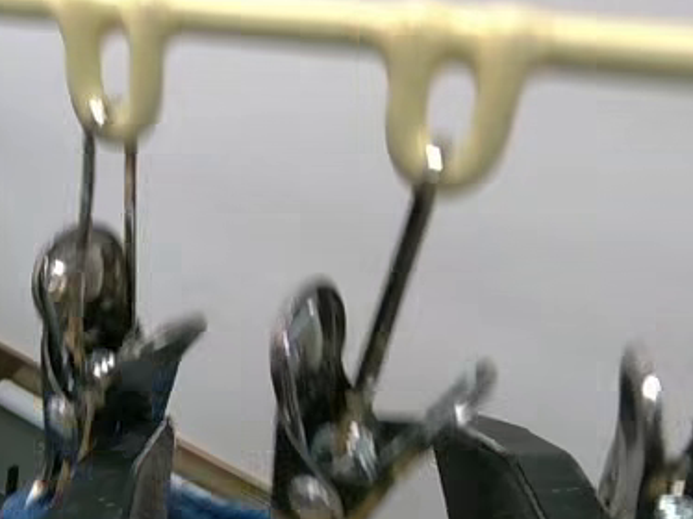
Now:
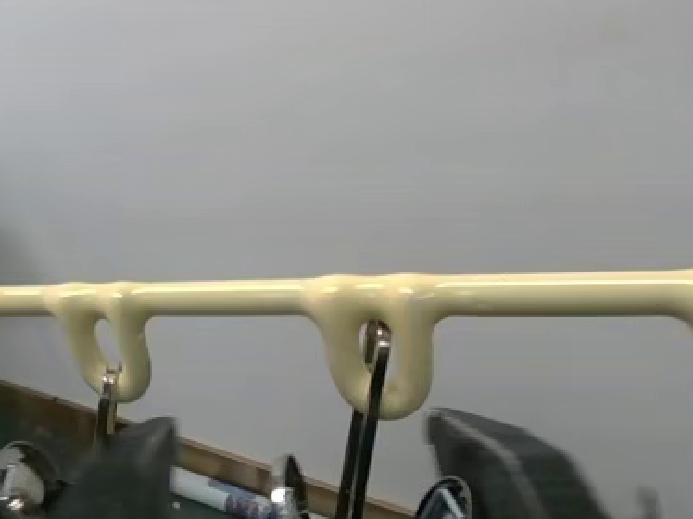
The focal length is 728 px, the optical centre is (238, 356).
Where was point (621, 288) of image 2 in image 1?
moved
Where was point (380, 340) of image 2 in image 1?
moved
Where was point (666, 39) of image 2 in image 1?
[626, 89]
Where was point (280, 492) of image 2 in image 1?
moved
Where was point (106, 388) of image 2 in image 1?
moved
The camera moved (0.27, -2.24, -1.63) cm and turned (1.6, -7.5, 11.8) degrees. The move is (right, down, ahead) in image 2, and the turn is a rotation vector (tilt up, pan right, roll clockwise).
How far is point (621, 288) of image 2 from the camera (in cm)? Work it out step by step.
Match in image 1: it moved, so can't triangulate
Estimated depth ≈ 9.0 cm
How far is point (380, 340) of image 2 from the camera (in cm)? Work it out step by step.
Match in image 1: it moved, so can't triangulate
Estimated depth ≈ 9.7 cm
